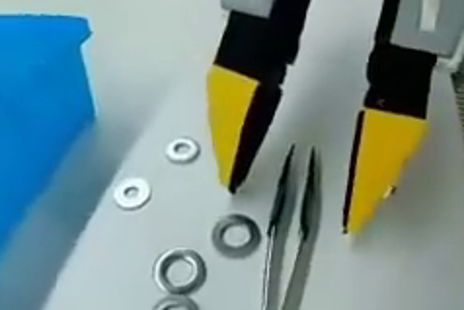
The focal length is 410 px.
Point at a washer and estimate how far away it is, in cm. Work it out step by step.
Position in the image: (180, 256)
Opposite edges: (154, 271), (205, 271)
Size in the image = 205 − 154 = 51 px
True size ≈ 1.9 cm
Depth = focal length × true size ÷ size in the image = 410 × 1.9 ÷ 51 = 15.3 cm
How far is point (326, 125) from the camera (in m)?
0.20
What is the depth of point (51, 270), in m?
0.15
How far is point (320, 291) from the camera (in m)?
0.15
